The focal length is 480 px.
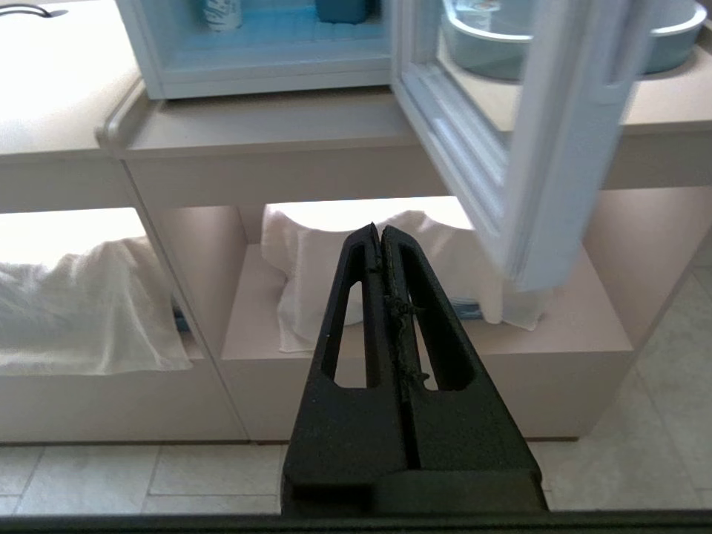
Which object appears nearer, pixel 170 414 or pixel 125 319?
pixel 125 319

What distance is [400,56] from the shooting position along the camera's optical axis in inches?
23.62

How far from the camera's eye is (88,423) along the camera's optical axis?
1.193 metres

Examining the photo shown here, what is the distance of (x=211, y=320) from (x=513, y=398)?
693 millimetres

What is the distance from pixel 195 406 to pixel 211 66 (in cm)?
79.0

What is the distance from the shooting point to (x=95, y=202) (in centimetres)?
69.8

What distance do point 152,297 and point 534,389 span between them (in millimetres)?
847

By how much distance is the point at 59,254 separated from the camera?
955mm

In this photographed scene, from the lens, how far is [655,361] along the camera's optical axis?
1398 mm

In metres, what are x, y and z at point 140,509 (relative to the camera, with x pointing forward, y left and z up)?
(1.190, 0.546, -0.614)

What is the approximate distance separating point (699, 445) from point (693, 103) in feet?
3.317

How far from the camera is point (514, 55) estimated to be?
2.241ft

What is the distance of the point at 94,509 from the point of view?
1.164 metres

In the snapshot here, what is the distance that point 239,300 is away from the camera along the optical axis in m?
1.094

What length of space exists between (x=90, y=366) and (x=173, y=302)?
0.727ft

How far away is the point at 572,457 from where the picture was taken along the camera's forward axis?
123.8 centimetres

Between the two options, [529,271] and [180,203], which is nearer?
[529,271]

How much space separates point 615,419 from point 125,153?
4.341 feet

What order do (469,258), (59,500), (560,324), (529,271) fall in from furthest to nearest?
(59,500)
(560,324)
(469,258)
(529,271)

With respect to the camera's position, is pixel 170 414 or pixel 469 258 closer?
pixel 469 258

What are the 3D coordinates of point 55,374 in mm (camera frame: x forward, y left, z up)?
(1019, 656, -235)

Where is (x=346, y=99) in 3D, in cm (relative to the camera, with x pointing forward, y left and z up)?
(67.9, 1.4, 23.7)

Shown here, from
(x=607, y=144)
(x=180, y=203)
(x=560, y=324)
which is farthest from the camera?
(x=560, y=324)
